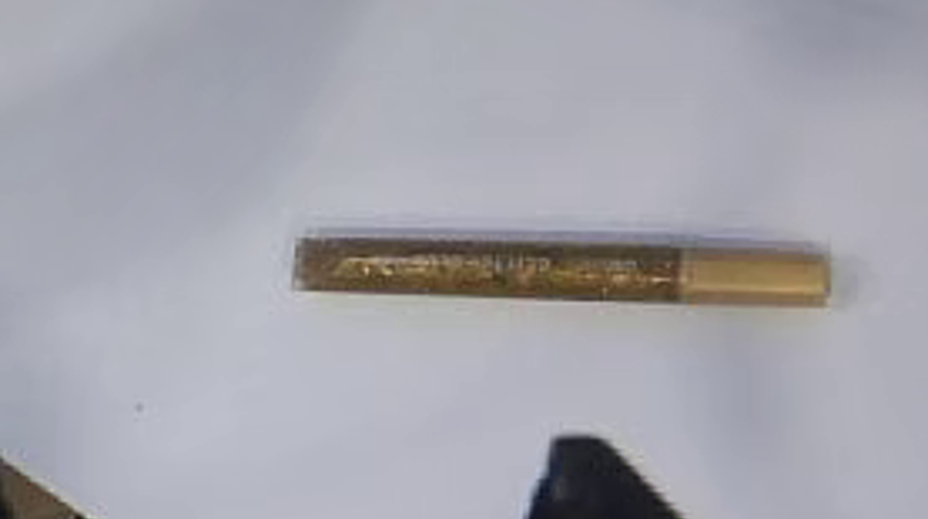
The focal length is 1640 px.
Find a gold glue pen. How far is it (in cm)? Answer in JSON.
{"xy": [383, 266], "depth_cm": 41.4}
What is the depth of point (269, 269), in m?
0.437
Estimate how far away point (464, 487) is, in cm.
41.1
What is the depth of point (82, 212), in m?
0.460
